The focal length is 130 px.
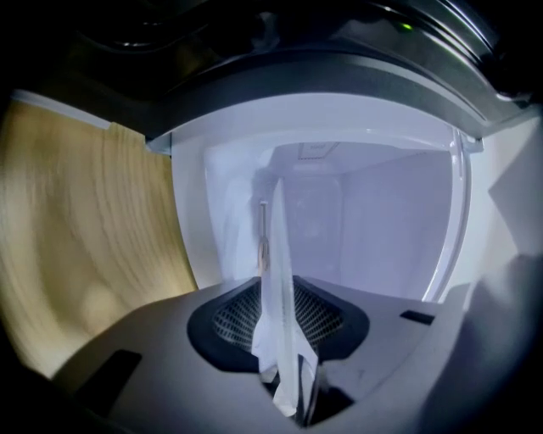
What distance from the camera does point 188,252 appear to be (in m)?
0.08

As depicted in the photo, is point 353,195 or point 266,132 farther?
point 353,195

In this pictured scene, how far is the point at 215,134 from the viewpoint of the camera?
0.07 m

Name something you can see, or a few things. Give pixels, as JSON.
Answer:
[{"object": "clear glass turntable plate", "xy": [263, 236]}]

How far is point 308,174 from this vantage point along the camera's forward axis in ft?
0.94

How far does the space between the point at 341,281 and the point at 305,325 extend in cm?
29.9

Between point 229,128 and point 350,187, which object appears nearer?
point 229,128

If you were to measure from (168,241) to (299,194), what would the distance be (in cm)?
27.9

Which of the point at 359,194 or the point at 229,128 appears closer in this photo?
the point at 229,128

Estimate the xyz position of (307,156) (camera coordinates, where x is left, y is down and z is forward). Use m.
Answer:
(-0.059, -0.105, 0.209)

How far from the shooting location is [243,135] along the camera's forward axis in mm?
65

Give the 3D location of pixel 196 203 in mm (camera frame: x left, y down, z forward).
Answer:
(50, -8, 76)

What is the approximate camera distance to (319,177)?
0.30m

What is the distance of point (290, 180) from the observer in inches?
12.04

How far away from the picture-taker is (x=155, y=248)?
0.247ft

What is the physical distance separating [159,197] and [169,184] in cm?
1.3

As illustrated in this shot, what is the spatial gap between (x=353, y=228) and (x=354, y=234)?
14 millimetres

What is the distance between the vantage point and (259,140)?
0.07 m
